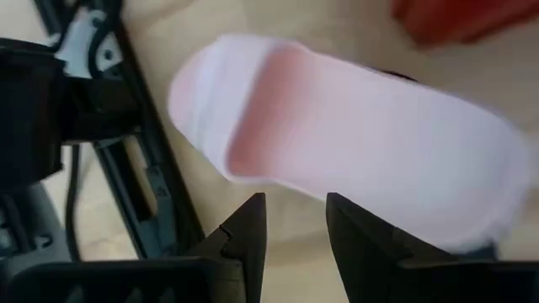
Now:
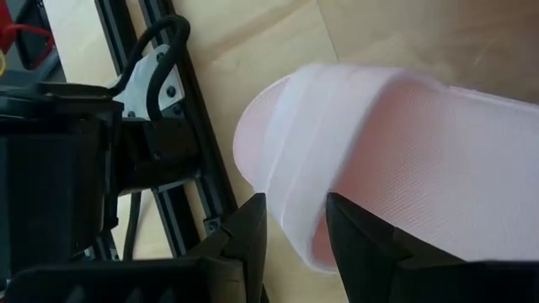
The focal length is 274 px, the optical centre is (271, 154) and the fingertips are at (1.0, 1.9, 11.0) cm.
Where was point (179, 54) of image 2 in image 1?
[115, 21]
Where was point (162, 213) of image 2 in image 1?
[105, 168]
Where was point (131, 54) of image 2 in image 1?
[63, 16]
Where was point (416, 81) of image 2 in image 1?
[294, 48]
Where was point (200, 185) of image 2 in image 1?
[140, 138]
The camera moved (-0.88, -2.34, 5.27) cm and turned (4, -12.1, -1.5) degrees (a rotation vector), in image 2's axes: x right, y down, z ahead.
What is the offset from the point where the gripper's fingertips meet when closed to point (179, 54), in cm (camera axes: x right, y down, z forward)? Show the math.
Match in image 1: (115, 21)
Lens distortion: small, but there's too little parallax to triangulate reliably
Depth ≈ 18.9 cm
Right of the camera = (x − centre x) × depth / focal length = (179 − 271) × 18.9 / 274 = -6.3 cm
Down from the camera = (y − centre y) × depth / focal length = (54 − 154) × 18.9 / 274 = -6.9 cm
Offset = (right, down, depth) − fingertips = (-6.3, -6.9, 18.9) − (1.0, 1.9, 11.0) = (-7.3, -8.8, 7.9) cm
Between the fingers? no
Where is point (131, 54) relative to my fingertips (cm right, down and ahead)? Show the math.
Match in image 1: (63, 16)
Lens distortion: small
With the camera's turn undone = (63, 16) rotated by (-4, 12.1, 1.5) degrees = (150, 50)
Shift in x = 150 − 131 = 19 px
Pixels from centre = 150 − 271 = -121 px
Depth = (focal length × move right − pixels from centre × move ahead) / shift = (274 × (-0.88) − (-121) × 5.27) / 19 = (-241.12 − (-637.67)) / 19 = 396.55 / 19 = 20.9 cm
Right of the camera = (x − centre x) × depth / focal length = (131 − 271) × 20.9 / 274 = -10.7 cm
Down from the camera = (y − centre y) × depth / focal length = (54 − 154) × 20.9 / 274 = -7.6 cm
Offset = (right, down, depth) − fingertips = (-10.7, -7.6, 20.9) − (1.0, 1.9, 11.0) = (-11.7, -9.5, 9.9) cm
Between the fingers? no
